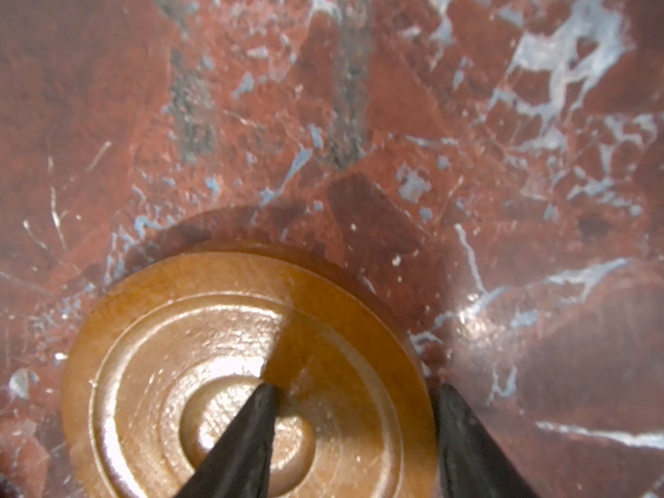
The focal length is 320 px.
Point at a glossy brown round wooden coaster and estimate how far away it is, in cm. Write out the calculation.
Position in the image: (230, 317)
Opposite edges: (66, 370), (418, 370)
Span in the image = 418 - 66 = 352 px
True span ≈ 9.8 cm
Depth = focal length · true span / span in the image = 320 · 9.8 / 352 = 8.9 cm
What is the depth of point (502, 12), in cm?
7.6
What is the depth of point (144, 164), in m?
0.09
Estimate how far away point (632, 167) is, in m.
0.08
